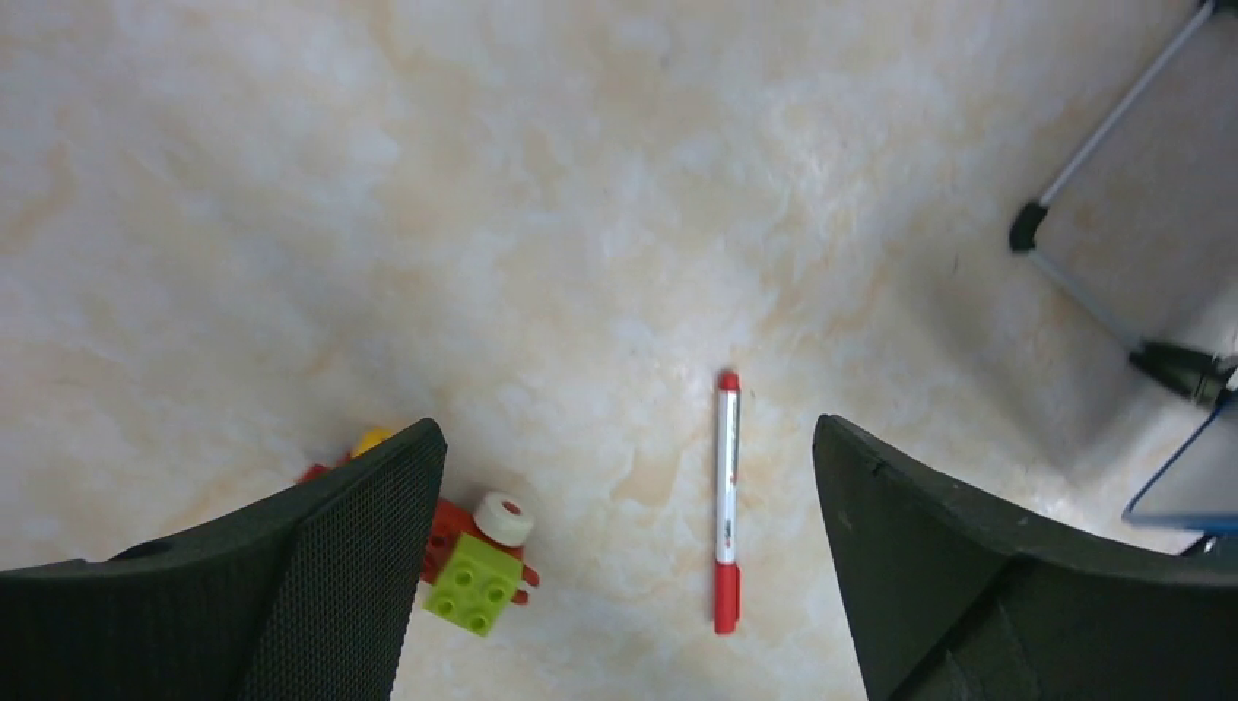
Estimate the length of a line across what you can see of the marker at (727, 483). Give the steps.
Actual span ≈ 14.3 cm
Opposite edges: (727, 371), (727, 633)
Span in the image = 633 − 371 = 262 px
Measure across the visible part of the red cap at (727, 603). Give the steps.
Actual span ≈ 3.8 cm
Opposite edges: (727, 564), (727, 633)
Span in the image = 633 − 564 = 69 px
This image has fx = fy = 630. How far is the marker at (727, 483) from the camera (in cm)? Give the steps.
Distance = focal length × actual span / span in the image = 630 × 14.3 / 262 = 34.4 cm
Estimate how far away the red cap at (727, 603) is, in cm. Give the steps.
Distance = focal length × actual span / span in the image = 630 × 3.8 / 69 = 34.7 cm
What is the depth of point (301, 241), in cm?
28.5
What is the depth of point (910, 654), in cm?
9.8
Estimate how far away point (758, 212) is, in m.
0.30
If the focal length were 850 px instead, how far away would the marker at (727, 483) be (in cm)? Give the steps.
Distance = focal length × actual span / span in the image = 850 × 14.3 / 262 = 46.4 cm
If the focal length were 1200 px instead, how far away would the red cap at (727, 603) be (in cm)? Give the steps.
Distance = focal length × actual span / span in the image = 1200 × 3.8 / 69 = 66.1 cm
